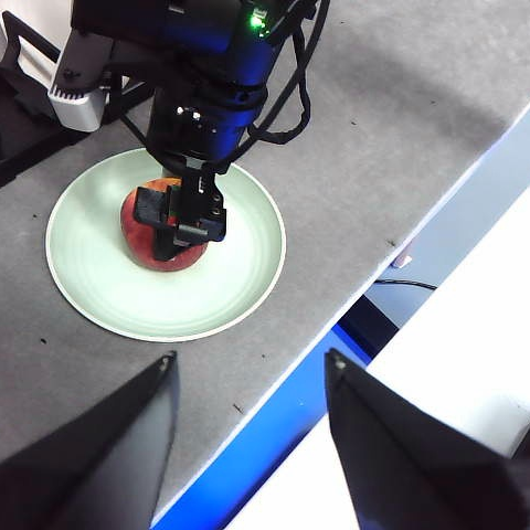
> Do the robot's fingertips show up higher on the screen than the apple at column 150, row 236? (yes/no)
No.
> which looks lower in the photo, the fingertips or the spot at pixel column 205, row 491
In the photo, the spot at pixel column 205, row 491 appears lower than the fingertips.
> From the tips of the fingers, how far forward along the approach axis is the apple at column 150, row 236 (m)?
0.260 m along the approach axis.
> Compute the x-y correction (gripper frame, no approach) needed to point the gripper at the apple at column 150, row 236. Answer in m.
The in-plane displacement from the gripper axis to the apple at column 150, row 236 amounts to 0.079 m left and 0.044 m down.
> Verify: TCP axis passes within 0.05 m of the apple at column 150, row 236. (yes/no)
no
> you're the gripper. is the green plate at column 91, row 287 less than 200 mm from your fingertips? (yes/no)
no
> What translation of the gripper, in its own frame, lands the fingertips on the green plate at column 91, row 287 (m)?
Go 0.131 m left, 0.088 m down and 0.261 m forward.
